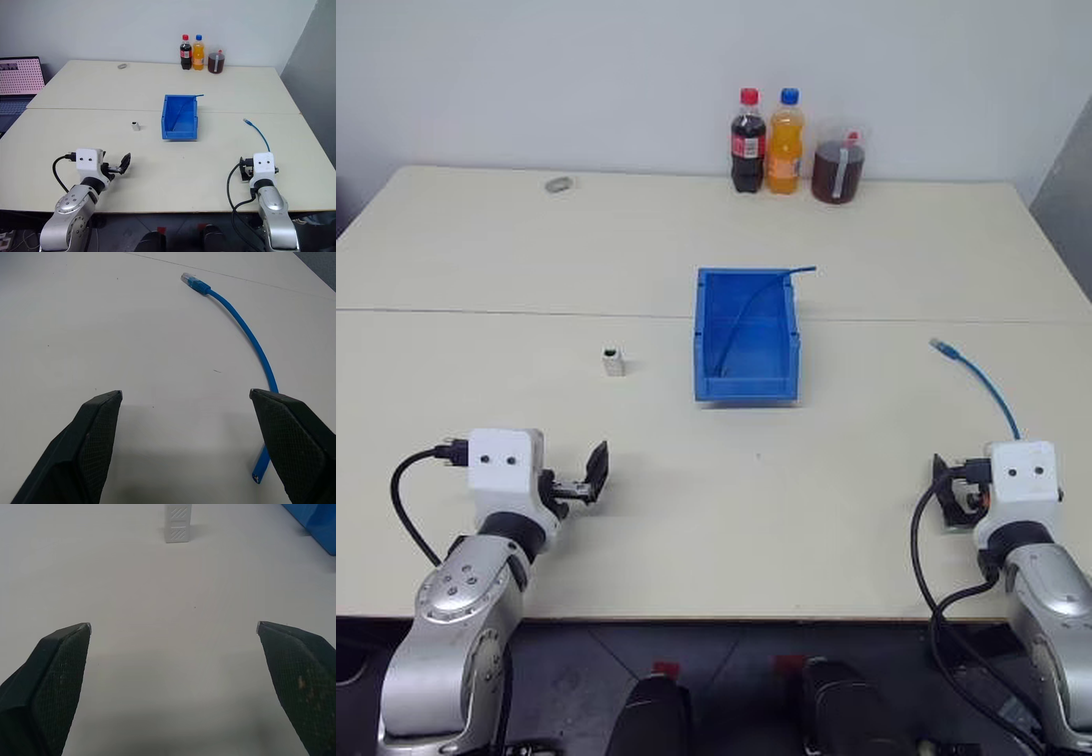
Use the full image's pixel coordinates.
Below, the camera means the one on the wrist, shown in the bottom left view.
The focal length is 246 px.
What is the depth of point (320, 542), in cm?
20.8
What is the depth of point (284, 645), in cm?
8.0
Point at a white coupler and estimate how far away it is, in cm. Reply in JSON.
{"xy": [179, 518], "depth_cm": 19.6}
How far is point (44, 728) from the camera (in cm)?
6.1
